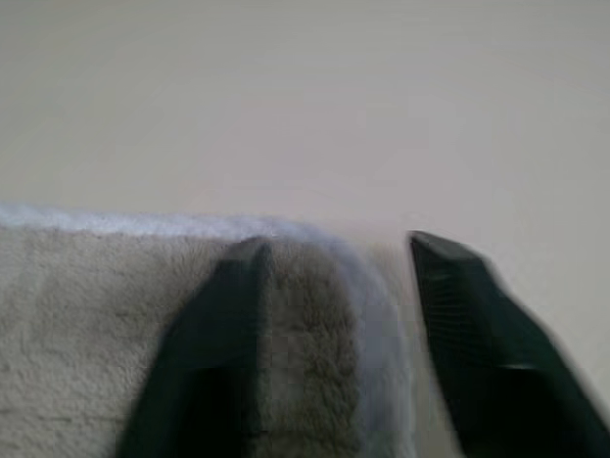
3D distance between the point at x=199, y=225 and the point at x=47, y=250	44 mm.
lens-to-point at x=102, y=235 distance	116 mm.
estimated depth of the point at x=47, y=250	111 mm.
